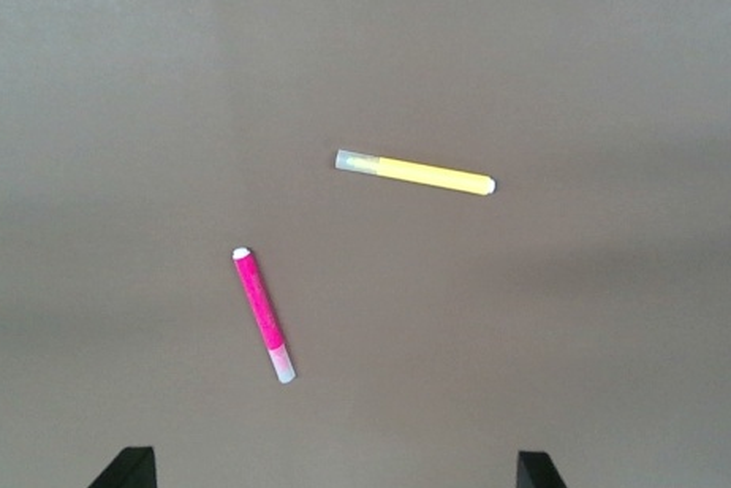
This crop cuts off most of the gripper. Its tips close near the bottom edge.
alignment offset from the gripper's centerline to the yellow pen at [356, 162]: left by 0.8 cm, up by 8.6 cm
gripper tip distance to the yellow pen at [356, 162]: 36.5 cm
